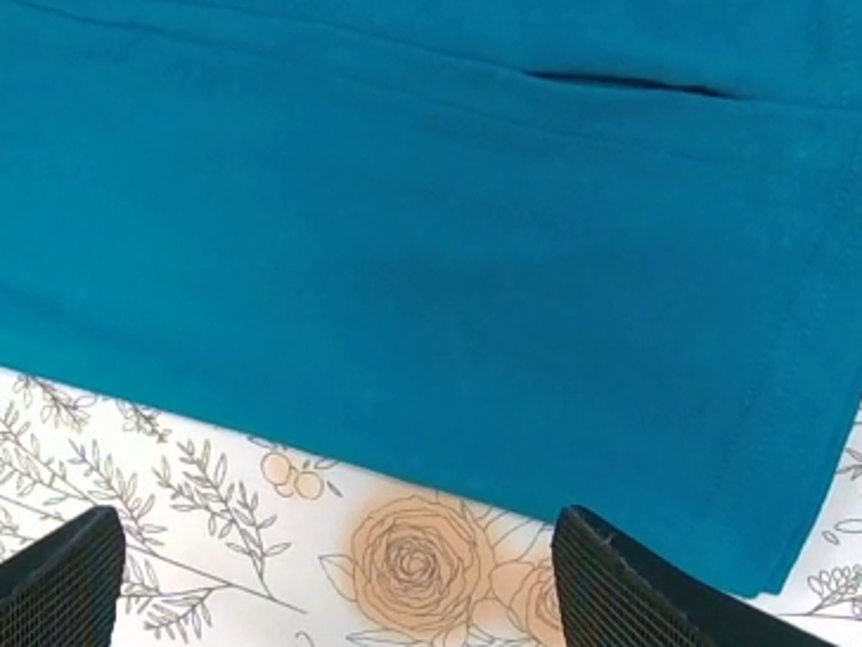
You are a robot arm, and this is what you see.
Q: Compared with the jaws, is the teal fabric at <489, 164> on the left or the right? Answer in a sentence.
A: It's right for the teal fabric at <489, 164>.
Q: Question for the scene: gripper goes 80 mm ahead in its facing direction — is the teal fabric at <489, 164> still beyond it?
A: yes
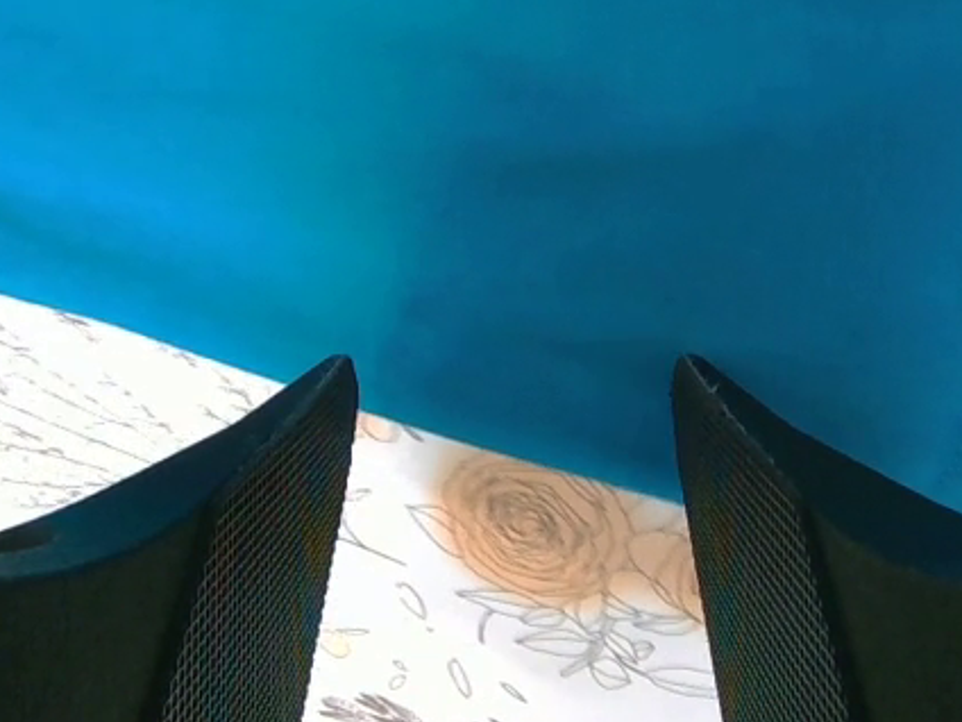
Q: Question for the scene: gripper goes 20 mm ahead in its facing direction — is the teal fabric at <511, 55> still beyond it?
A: yes
